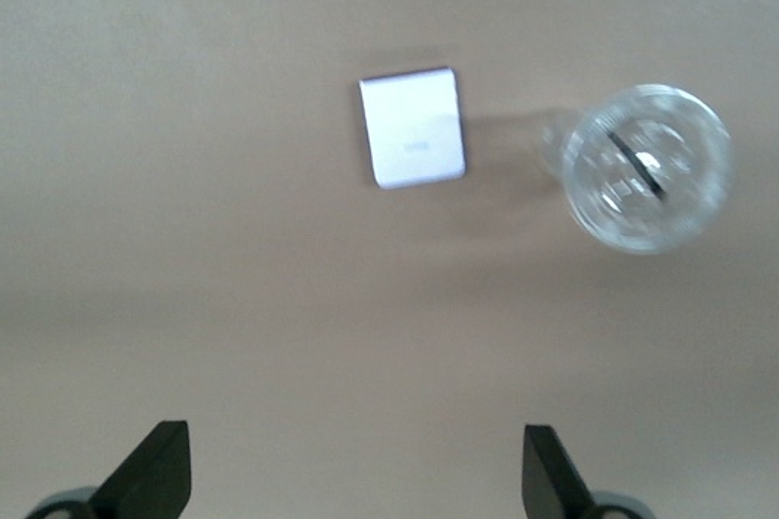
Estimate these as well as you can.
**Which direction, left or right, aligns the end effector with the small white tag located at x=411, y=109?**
Right

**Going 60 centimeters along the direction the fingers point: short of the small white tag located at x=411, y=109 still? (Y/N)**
N

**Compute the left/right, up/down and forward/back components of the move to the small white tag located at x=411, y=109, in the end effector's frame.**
2.3 centimeters right, 12.4 centimeters up, 31.1 centimeters forward

